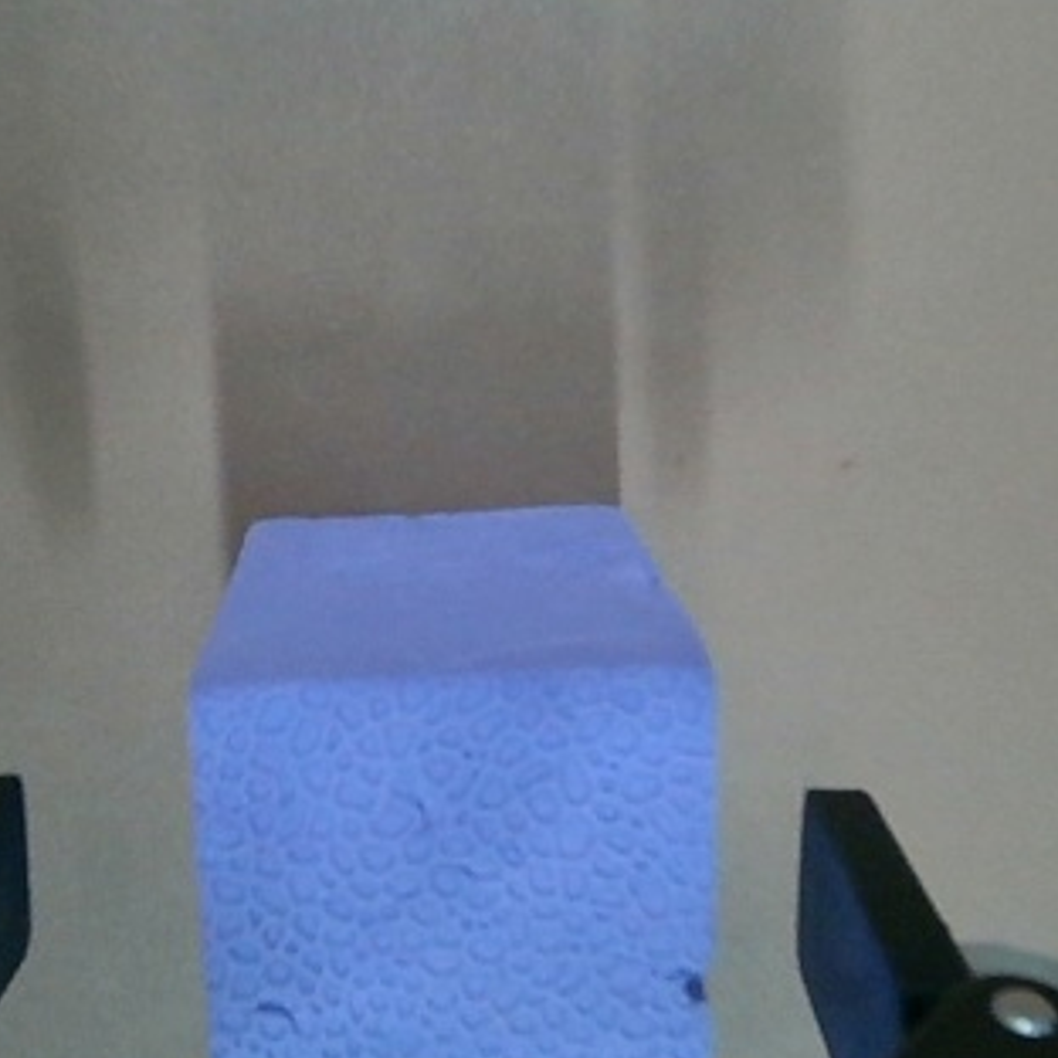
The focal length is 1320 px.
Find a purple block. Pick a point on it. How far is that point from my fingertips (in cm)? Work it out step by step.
Where the fingertips would meet: pixel (416, 854), depth: about 16.4 cm
Purple block: pixel (456, 713), depth: about 14.6 cm
Ahead = object depth - fingertip depth = 14.6 - 16.4 = -1.8 cm
Right of the fingertips: about 0.6 cm
Down from the fingertips: about -2.3 cm
Distance = sqrt(ahead^2 + right^2 + down^2) = sqrt((-1.8)^2 + 0.6^2 + (-2.3)^2) = 3.0 cm
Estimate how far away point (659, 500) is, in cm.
20.8
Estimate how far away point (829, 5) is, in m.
0.198
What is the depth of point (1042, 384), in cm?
21.0
